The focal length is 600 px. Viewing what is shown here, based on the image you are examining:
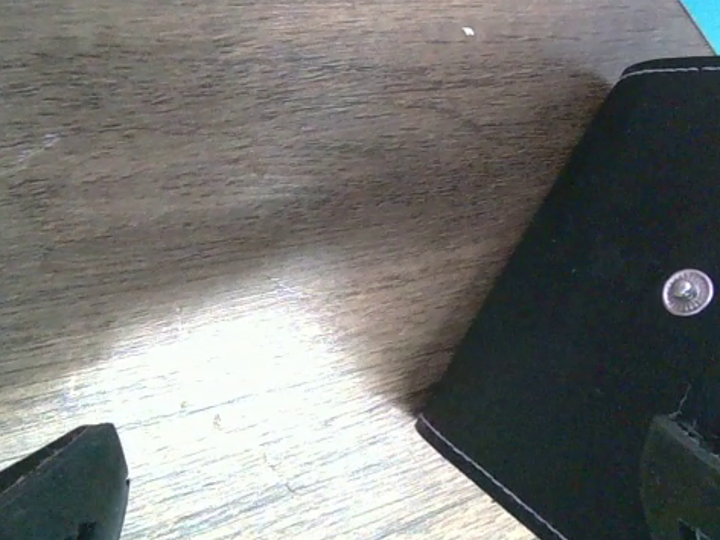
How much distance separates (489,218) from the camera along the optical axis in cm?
15.0

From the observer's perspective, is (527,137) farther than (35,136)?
Yes

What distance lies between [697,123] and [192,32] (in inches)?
4.18

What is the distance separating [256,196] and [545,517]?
0.278ft

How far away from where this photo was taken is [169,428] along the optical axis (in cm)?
13.0

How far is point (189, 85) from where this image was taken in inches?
4.42

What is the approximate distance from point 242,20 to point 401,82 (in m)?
0.036

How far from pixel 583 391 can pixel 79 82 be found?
111 millimetres

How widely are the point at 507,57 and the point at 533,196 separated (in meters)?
0.037

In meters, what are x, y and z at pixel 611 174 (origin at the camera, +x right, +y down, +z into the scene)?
(0.060, -0.023, 0.138)

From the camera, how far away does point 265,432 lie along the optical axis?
141 millimetres

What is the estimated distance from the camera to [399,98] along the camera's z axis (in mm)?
131

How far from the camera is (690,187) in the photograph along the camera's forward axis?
0.120 m

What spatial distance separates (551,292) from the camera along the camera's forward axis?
137mm

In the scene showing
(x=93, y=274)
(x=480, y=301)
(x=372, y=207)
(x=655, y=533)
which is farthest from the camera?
(x=480, y=301)

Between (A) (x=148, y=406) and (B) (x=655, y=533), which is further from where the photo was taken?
(A) (x=148, y=406)

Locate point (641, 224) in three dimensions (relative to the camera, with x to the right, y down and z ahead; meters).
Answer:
(0.060, -0.010, 0.125)

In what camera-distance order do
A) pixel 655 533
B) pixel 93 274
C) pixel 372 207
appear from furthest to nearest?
pixel 372 207
pixel 93 274
pixel 655 533

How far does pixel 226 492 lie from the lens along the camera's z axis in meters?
0.141

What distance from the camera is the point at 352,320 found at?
5.58 inches

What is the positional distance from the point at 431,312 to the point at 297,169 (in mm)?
51

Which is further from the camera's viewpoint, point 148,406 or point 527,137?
point 527,137

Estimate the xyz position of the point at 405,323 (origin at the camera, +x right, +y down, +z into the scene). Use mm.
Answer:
(11, 13, 148)
